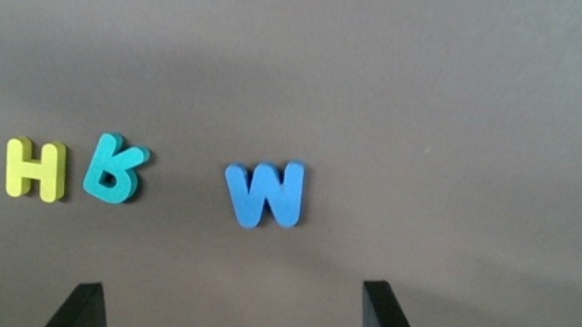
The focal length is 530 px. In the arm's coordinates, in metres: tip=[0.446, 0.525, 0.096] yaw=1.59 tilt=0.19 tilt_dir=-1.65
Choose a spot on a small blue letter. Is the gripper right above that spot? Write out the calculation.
Small blue letter: at (267, 190)
Where the gripper would land: (281, 209)
Offset right in the image ~ -0.007 m
Offset up in the image ~ 0.009 m
Image right, in the arm's axes = (cos(yaw), sin(yaw)) = (cos(1.59), sin(1.59)) = (-0.019, 1.000)
Image up, in the arm's axes = (-sin(yaw), cos(yaw)) = (-1.000, -0.019)
Move = offset right * image right + offset up * image up = -0.007 * (-0.019, 1.000) + 0.009 * (-1.000, -0.019) = (-0.009, -0.007) m
Target = tip + move = (0.446, 0.525) + (-0.009, -0.007) = (0.437, 0.518) m
Distance to move = sqrt((-0.009)**2 + (-0.007)**2) = 0.011 m
Lined up (within 0.02 m)? 0.011 < 0.02, so yes
